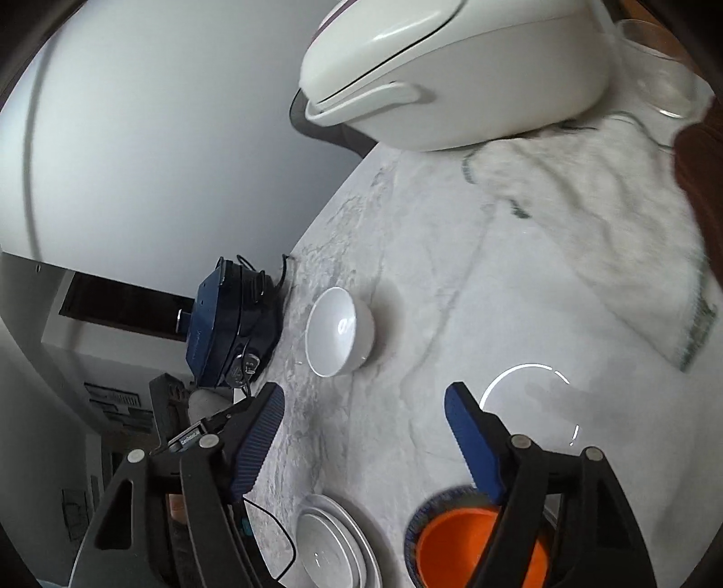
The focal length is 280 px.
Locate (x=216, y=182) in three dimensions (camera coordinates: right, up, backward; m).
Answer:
(-0.511, 0.449, -0.793)

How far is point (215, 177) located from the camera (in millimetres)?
775

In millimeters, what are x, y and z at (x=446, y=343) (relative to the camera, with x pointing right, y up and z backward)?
(76, -29, -249)

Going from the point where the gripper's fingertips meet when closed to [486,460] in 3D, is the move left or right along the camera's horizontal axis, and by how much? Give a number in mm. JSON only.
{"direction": "right", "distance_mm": 38}

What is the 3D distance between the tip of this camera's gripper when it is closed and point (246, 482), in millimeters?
74

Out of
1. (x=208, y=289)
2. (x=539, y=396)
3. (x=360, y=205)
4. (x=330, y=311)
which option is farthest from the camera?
(x=208, y=289)

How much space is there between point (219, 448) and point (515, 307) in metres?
0.217

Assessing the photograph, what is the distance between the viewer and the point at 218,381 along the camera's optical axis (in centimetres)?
57.6

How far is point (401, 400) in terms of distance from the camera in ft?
0.910

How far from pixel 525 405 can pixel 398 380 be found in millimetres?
140

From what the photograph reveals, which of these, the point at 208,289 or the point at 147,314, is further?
the point at 147,314

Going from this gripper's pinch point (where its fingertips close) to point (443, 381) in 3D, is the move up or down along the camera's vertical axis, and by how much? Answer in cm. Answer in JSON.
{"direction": "down", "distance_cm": 2.7}

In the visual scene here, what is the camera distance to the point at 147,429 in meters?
2.896

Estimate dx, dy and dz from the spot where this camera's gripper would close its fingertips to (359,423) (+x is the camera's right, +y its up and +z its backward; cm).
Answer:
(-0.6, -9.7, -19.0)

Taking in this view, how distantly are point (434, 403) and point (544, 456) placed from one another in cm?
18.6

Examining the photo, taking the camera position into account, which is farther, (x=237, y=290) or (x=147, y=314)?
(x=147, y=314)

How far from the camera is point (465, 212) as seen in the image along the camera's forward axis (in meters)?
0.258

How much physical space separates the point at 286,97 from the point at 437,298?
763 millimetres

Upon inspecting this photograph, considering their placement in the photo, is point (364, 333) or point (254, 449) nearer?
point (254, 449)

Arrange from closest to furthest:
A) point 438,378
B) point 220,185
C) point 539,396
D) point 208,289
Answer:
point 539,396
point 438,378
point 208,289
point 220,185

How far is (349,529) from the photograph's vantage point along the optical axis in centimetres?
26.9

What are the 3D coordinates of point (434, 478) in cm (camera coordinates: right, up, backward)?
(6.6, -15.5, -22.1)

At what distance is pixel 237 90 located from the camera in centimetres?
55.0

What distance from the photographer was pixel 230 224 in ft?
3.110

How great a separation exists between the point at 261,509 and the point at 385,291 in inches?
22.85

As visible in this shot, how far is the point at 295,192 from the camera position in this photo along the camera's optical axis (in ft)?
2.993

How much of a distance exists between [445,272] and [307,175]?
78.8 cm
